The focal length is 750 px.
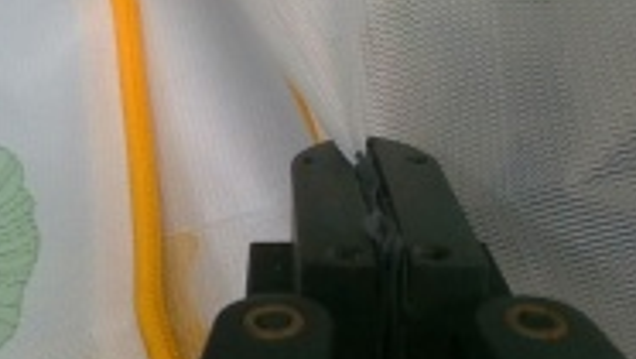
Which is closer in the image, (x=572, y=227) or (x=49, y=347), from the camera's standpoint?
(x=572, y=227)

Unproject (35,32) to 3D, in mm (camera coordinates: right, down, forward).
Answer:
(-66, -35, 172)

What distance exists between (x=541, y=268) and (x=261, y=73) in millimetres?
70

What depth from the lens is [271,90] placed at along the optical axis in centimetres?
15.8

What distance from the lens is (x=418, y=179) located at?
0.329 ft

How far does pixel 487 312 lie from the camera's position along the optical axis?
7.4 cm

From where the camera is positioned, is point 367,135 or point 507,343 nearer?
point 507,343

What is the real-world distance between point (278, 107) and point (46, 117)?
5.3 cm

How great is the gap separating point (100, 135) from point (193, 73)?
0.024 meters

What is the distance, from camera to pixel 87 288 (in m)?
0.152

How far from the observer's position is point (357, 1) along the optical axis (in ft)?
0.470

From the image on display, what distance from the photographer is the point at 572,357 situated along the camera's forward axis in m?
0.067

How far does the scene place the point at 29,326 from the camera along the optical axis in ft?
0.496

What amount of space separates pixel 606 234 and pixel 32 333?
0.366ft

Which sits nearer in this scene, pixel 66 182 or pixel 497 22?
pixel 497 22

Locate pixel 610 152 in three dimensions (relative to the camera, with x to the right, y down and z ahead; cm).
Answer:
(4.7, -0.4, 12.2)

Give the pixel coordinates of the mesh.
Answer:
(600, 59)

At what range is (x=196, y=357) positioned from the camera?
0.148 meters
